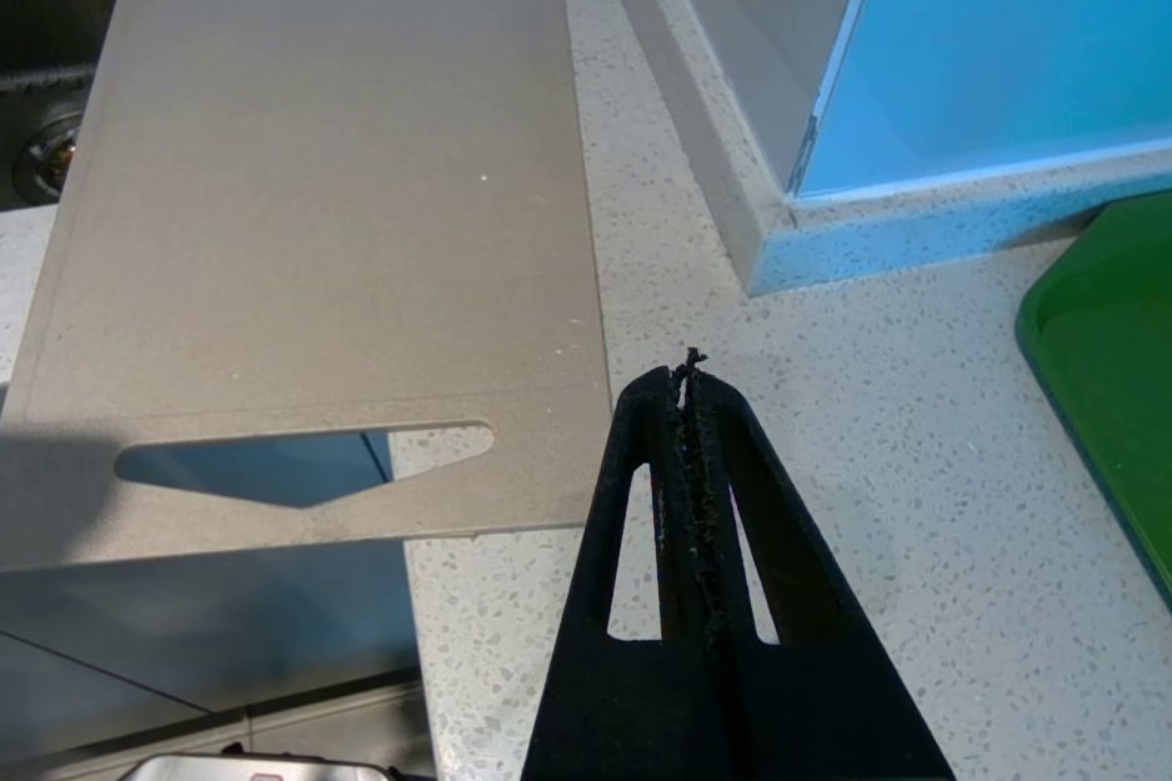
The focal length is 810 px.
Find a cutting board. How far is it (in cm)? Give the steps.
Position in the image: (315, 259)
Edges: (40, 273), (590, 230)
Span in the image = sqrt((590 - 40)^2 + (273 - 230)^2) = 552 px
Real span: about 24.2 cm
Depth = focal length * real span / span in the image = 810 * 24.2 / 552 = 35.5 cm
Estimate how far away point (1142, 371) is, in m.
0.354
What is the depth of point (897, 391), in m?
0.344
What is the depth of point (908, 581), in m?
0.305
